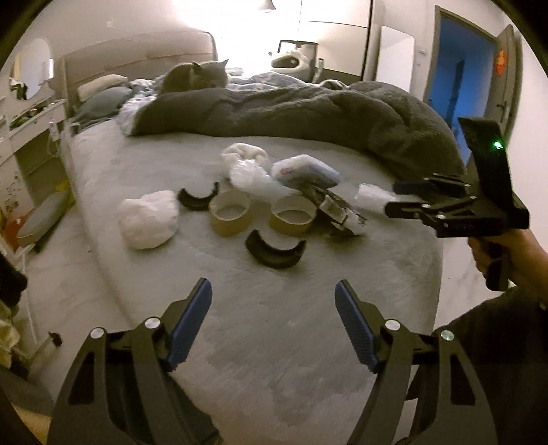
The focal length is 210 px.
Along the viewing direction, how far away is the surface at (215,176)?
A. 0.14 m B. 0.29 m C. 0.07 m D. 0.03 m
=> B
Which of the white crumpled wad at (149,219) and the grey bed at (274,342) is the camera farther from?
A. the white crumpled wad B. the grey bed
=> A
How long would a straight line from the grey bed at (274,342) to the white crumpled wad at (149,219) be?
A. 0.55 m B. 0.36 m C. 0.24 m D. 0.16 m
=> D
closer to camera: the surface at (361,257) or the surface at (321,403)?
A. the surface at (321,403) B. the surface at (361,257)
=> A
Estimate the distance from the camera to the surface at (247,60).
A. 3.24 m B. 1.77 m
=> B
